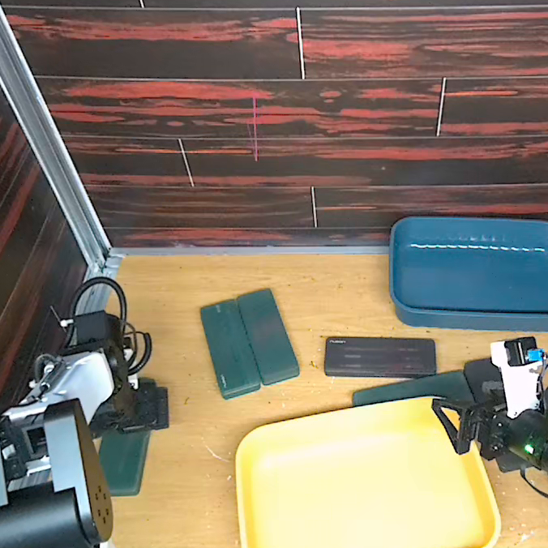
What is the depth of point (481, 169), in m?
1.097
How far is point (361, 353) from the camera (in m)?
1.043
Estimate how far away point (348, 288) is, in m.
1.161
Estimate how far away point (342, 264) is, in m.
1.211
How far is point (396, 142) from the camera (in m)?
1.039
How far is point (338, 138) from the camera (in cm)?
103.5
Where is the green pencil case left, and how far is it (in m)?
(232, 353), 1.044 m
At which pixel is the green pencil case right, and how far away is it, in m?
(275, 361), 1.049 m
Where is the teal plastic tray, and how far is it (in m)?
(497, 276), 1.212 m
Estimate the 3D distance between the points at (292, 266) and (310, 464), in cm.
44.1
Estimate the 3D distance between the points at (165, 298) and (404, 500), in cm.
60.1
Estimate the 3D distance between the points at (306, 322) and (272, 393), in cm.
16.1
